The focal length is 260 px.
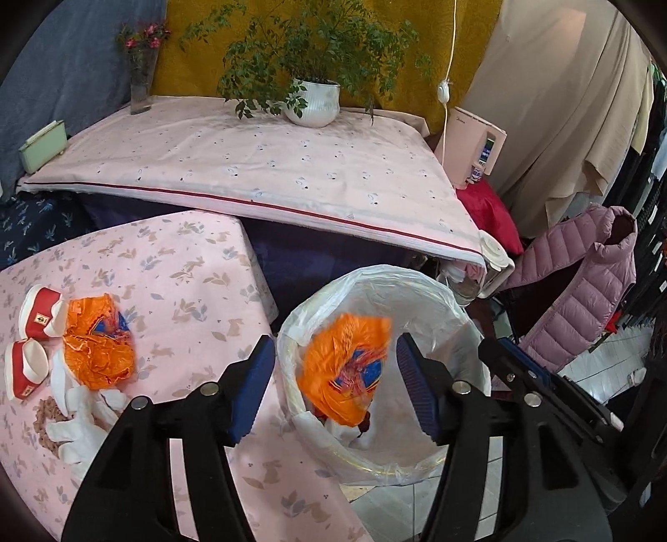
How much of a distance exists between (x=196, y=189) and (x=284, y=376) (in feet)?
1.065

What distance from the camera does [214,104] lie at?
0.734 meters

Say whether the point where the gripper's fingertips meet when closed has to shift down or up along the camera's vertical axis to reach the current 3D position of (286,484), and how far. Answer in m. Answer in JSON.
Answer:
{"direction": "down", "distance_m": 0.155}

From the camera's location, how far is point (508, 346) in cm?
13.9

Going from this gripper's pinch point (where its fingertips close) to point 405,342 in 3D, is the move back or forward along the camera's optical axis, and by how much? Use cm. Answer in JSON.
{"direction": "back", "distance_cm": 1.8}

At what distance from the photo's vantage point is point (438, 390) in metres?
0.077

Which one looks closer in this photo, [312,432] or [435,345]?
[312,432]

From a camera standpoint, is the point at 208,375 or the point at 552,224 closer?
the point at 208,375

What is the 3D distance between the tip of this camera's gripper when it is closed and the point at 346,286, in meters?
0.176

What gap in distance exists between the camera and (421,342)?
38.0 cm

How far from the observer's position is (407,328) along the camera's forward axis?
1.270ft

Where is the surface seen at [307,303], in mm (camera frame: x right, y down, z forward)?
(-30, 37, 284)

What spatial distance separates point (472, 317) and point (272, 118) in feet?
2.825

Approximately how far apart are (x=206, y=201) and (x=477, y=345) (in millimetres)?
453

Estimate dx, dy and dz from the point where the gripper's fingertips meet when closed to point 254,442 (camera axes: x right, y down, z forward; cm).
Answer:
(-7.2, 12.2, 5.7)

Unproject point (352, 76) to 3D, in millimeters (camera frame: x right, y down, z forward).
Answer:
(42, -452, 470)

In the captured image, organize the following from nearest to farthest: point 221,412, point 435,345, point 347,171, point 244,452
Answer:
point 221,412, point 244,452, point 435,345, point 347,171

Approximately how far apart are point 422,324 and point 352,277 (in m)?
0.142

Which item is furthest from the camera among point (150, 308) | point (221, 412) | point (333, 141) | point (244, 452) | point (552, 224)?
point (552, 224)

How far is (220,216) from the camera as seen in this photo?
0.387 m

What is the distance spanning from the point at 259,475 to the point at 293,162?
50.3 cm

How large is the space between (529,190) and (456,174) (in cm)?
45.0

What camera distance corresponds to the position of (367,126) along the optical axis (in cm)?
74.4

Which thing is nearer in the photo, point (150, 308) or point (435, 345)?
point (150, 308)

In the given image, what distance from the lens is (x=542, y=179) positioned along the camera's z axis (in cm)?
71.8

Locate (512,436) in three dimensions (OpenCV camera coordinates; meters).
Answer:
(0.058, 0.054, 0.055)

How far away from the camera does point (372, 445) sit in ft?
1.171
